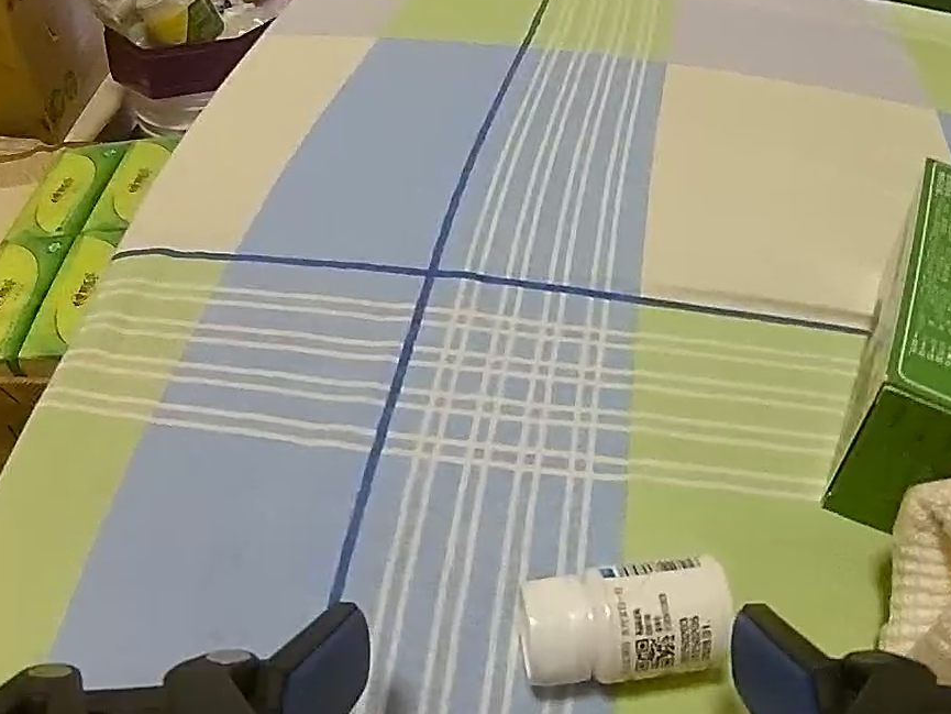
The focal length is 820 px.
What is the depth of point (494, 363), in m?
0.249
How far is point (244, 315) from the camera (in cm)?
25.6
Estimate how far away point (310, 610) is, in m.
0.195
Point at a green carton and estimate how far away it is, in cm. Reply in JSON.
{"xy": [927, 377], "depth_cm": 18.3}
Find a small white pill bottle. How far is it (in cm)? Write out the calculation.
Location: (628, 621)
Edges: (620, 566), (632, 678)
Span in the image = √((632 − 620)² + (678 − 566)²) = 113 px
Physical span ≈ 2.5 cm
Distance = focal length × physical span ÷ span in the image = 820 × 2.5 ÷ 113 = 18.1 cm
